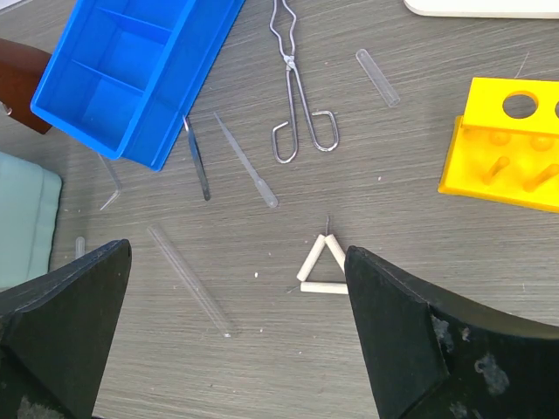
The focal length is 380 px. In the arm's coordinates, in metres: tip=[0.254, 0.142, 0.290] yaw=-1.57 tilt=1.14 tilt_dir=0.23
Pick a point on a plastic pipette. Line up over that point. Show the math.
Plastic pipette: at (262, 185)
Where the gripper would land: (357, 274)
Offset right in the picture ≈ -0.102 m
Offset up in the picture ≈ 0.105 m
Picture right, in the arm's axes = (cos(yaw), sin(yaw)) = (cos(-1.57), sin(-1.57)) = (0.001, -1.000)
Picture up, in the arm's axes = (-sin(yaw), cos(yaw)) = (1.000, 0.001)
Move = offset right × picture right + offset up × picture up = -0.102 × (0.001, -1.000) + 0.105 × (1.000, 0.001) = (0.105, 0.102) m
New position = tip + move = (0.254, 0.142) + (0.105, 0.102) = (0.359, 0.244) m
Length of the move = √(0.105² + 0.102²) = 0.146 m
Lined up before the move (within 0.02 m)? 0.146 ≥ 0.02, so no
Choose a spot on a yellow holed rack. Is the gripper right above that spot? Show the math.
Yellow holed rack: at (529, 161)
Where the gripper would land: (357, 274)
Offset right in the picture ≈ 0.157 m
Offset up in the picture ≈ 0.097 m
Picture right, in the arm's axes = (cos(yaw), sin(yaw)) = (cos(-1.57), sin(-1.57)) = (0.001, -1.000)
Picture up, in the arm's axes = (-sin(yaw), cos(yaw)) = (1.000, 0.001)
Move = offset right × picture right + offset up × picture up = 0.157 × (0.001, -1.000) + 0.097 × (1.000, 0.001) = (0.097, -0.157) m
New position = tip + move = (0.254, 0.142) + (0.097, -0.157) = (0.351, -0.015) m
Length of the move = √(0.097² + (-0.157)²) = 0.185 m
Lined up (within 0.02 m)? 0.185 ≥ 0.02, so no
